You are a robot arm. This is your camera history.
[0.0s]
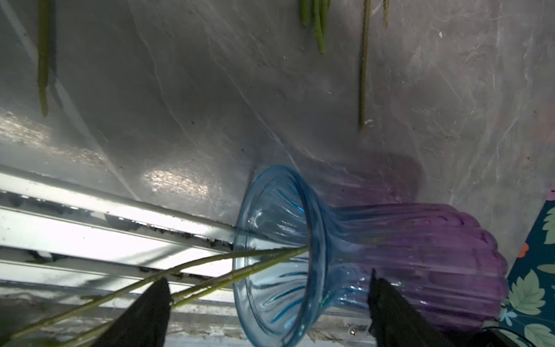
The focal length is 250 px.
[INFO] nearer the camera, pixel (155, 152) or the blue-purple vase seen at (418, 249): pixel (155, 152)
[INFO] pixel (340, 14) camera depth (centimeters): 18.7
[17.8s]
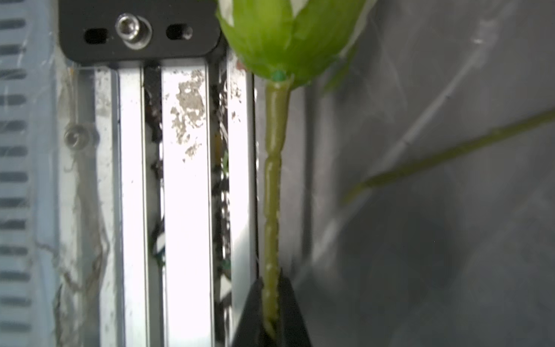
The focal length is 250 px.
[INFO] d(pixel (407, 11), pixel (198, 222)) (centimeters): 12.3
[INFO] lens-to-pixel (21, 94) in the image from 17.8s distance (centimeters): 10.5
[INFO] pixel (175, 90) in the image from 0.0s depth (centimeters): 15.2
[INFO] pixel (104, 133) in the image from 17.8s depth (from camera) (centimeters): 10.7
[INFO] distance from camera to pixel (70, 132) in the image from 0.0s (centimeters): 13.5
